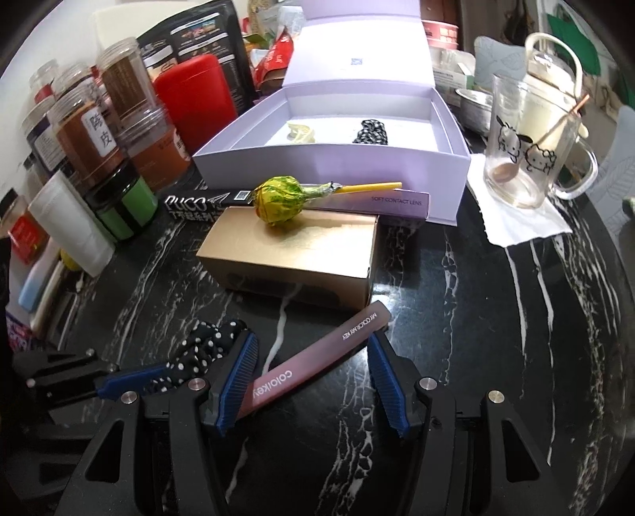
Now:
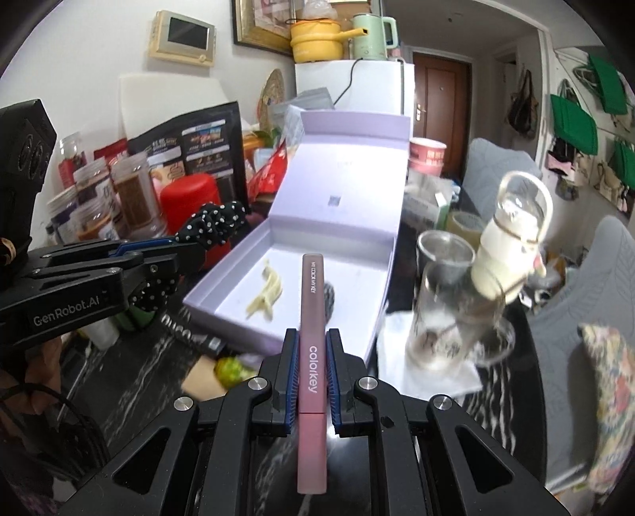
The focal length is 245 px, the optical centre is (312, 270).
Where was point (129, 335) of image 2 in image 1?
[126, 243]
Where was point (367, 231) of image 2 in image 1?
[401, 83]
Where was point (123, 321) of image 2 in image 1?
[117, 227]
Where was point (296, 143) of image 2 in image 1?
[296, 32]
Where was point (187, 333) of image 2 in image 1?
[201, 200]
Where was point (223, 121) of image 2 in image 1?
[216, 14]
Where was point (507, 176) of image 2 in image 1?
[531, 39]
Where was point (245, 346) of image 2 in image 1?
hidden
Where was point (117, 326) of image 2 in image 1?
[111, 240]
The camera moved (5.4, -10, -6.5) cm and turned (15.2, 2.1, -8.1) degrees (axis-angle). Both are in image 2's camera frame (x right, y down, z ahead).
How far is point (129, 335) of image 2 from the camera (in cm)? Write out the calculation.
Same point in image 1: (126, 243)
Lens distortion: too large to triangulate
Estimated depth ≈ 28.8 cm
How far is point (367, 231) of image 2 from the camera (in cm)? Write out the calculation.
Same point in image 1: (401, 83)
Lens distortion: too large to triangulate
Estimated depth ≈ 36.4 cm
